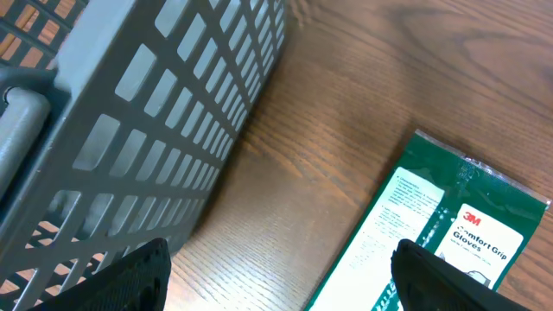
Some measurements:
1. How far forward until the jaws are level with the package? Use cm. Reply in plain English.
About 15.9 cm, forward only.
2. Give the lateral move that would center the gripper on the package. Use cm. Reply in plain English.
From here, 17.0 cm to the right.
